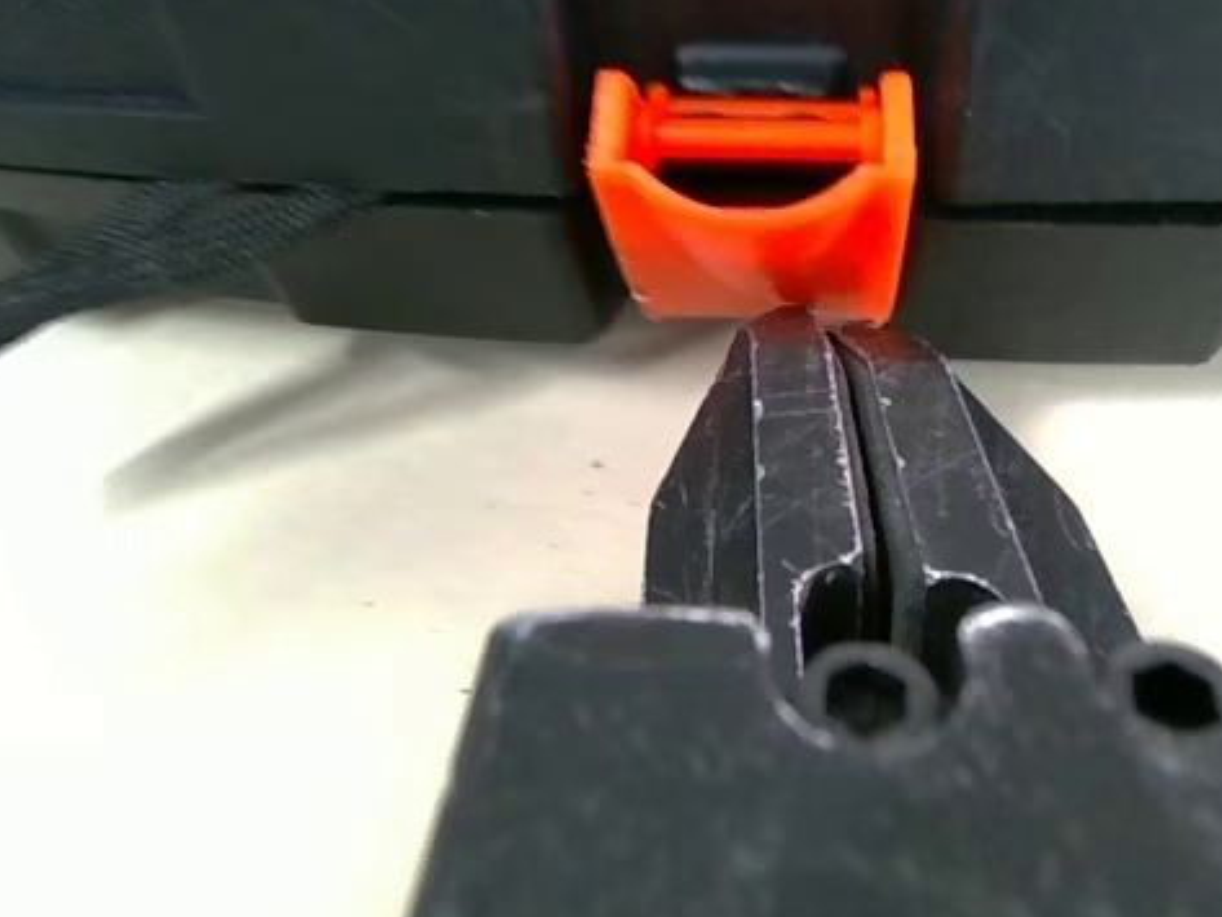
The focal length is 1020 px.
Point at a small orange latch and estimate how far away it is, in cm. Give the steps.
Location: (825, 251)
Edge pixels: (595, 195), (910, 197)
Apparent span = √((910 − 595)² + (197 − 195)²) = 315 px
Physical span ≈ 2.8 cm
Depth = focal length × physical span / apparent span = 1020 × 2.8 / 315 = 9.1 cm
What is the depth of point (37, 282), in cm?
9.0
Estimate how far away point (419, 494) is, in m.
0.120
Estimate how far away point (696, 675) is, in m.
0.049
